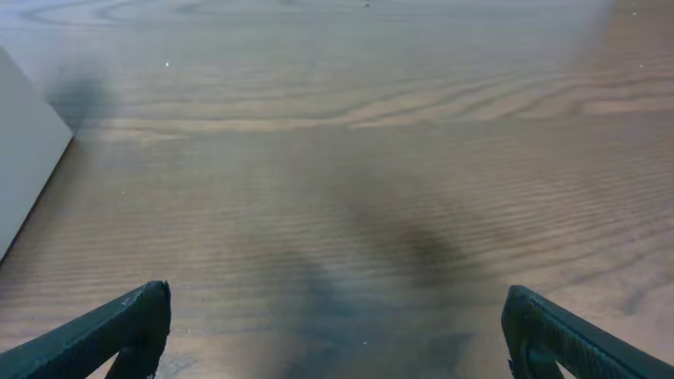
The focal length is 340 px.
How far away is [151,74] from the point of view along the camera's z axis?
0.356 metres

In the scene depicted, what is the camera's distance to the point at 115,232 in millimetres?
240

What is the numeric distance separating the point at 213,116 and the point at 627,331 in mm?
343

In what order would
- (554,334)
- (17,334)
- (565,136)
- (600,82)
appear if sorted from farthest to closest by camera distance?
1. (600,82)
2. (565,136)
3. (17,334)
4. (554,334)

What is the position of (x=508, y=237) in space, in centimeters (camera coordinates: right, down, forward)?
(12.3, 3.5, 24.0)

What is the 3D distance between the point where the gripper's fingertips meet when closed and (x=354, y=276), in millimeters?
130

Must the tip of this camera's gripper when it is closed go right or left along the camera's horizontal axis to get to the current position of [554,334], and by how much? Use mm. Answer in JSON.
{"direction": "right", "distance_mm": 48}

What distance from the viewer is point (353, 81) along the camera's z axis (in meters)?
0.350

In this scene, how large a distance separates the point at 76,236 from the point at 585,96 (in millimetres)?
461

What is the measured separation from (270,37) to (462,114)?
23.9cm

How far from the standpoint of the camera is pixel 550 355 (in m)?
0.077

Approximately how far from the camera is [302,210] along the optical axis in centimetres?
25.3

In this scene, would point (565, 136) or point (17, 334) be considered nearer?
point (17, 334)

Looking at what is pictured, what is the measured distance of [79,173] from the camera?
27.3 cm

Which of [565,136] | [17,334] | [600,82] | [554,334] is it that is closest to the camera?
[554,334]

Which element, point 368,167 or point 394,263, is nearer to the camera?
point 394,263

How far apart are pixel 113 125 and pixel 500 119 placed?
355mm

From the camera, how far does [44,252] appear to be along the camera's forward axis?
230mm

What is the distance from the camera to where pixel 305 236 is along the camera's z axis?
240 millimetres

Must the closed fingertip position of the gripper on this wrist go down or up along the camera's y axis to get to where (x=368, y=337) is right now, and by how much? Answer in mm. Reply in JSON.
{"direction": "down", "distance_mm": 52}

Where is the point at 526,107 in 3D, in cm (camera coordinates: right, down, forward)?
(18.5, -7.7, 32.6)

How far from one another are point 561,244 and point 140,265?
288 mm

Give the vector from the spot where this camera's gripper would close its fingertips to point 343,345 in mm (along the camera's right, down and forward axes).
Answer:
(6, 56, 101)

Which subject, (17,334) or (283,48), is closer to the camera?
(17,334)

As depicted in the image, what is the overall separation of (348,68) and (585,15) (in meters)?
0.337

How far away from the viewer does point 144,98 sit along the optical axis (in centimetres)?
33.1

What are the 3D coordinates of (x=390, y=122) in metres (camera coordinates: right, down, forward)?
(0.051, -0.060, 0.312)
